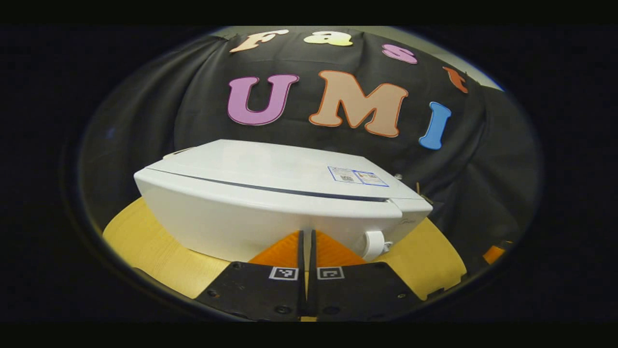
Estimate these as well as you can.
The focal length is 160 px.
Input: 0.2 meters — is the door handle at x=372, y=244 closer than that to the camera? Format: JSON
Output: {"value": true}
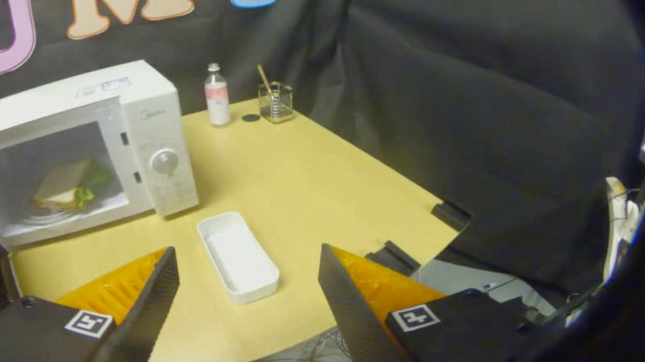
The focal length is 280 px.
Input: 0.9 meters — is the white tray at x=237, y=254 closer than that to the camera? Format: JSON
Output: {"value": true}
